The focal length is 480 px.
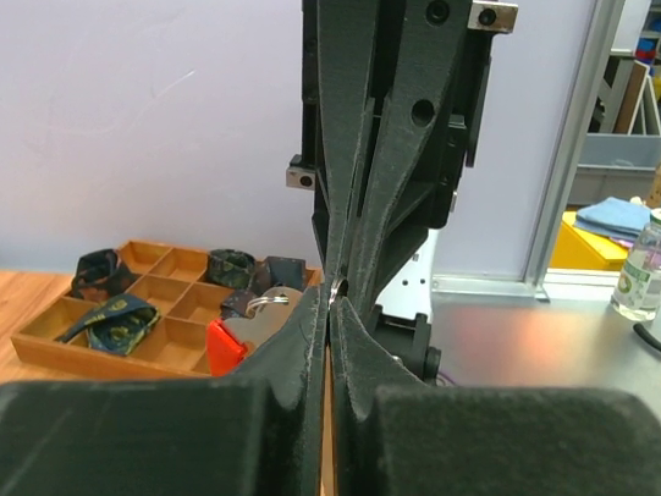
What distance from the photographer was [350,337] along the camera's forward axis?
0.337 ft

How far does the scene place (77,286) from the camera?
0.692 meters

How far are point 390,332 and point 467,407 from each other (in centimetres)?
45.7

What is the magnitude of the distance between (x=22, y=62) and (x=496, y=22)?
2.505ft

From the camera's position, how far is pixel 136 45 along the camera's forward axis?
67.6 centimetres

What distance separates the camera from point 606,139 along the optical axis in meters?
2.086

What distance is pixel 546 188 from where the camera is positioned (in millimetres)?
736

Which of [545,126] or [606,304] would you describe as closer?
[545,126]

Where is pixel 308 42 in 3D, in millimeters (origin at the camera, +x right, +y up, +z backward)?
(-8, 78, -180)

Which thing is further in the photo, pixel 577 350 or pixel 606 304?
pixel 606 304

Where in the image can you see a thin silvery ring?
(335,291)

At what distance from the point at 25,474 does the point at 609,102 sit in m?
3.981

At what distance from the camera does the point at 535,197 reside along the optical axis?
0.753 meters

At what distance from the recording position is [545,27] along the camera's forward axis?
63.1cm

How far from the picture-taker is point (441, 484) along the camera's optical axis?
0.100ft

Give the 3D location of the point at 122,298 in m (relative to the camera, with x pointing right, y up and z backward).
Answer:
(-0.280, -0.068, -0.641)

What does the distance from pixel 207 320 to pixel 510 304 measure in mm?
476

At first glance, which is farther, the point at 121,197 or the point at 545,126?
the point at 121,197
